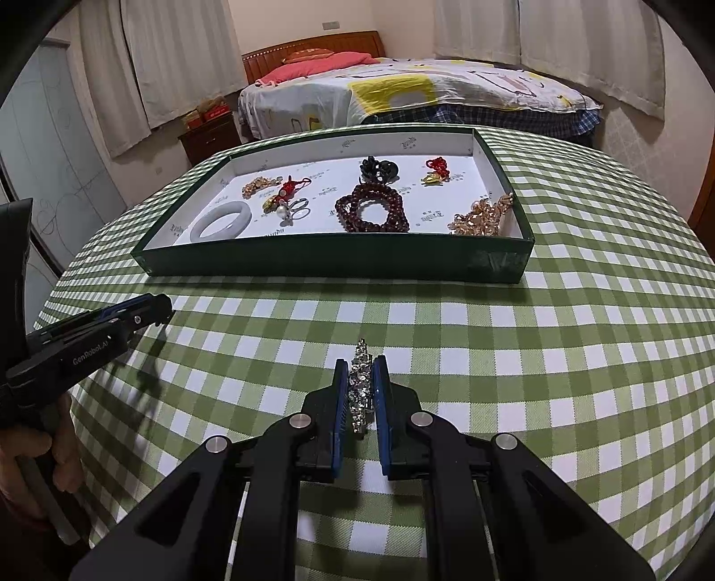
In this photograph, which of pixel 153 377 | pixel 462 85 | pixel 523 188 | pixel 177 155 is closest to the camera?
pixel 153 377

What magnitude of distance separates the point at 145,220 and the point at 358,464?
1.581 ft

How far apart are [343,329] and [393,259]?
0.048 m

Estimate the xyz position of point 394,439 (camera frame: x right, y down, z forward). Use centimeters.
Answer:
(0.9, 4.1, 7.2)

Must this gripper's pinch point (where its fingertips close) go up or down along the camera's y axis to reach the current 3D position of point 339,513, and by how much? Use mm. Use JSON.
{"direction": "down", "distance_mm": 53}

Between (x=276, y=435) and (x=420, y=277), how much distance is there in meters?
0.122

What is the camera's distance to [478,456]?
0.208 feet

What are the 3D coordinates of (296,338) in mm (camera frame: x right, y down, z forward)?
(-37, 22, 150)

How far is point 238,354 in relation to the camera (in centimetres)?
14.9

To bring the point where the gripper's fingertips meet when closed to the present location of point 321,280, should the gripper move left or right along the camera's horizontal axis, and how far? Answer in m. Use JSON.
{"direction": "left", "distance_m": 0.027}

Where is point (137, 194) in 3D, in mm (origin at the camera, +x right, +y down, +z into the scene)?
(-2112, -982, 1785)

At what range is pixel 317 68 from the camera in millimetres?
1475

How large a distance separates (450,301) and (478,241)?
0.039 m

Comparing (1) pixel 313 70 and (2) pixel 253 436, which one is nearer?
(2) pixel 253 436

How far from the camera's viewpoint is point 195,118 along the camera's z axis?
1.540 m

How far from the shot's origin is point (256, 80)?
5.139 feet

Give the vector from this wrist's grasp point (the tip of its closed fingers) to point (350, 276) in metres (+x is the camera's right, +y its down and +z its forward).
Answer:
(-0.008, -0.050, 0.044)

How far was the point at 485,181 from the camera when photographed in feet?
0.718

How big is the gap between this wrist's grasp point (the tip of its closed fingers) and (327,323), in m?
0.039

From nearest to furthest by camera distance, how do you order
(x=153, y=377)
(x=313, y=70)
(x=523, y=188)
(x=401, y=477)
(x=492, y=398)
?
(x=401, y=477), (x=492, y=398), (x=153, y=377), (x=523, y=188), (x=313, y=70)

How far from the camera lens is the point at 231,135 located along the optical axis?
1700 mm

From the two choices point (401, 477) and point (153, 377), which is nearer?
point (401, 477)

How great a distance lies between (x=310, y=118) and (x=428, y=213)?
27.01 inches

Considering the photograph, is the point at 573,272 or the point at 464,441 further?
the point at 573,272

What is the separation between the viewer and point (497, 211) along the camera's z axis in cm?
16.3

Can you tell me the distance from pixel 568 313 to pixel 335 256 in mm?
146

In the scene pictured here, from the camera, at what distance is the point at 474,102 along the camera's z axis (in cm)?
56.1
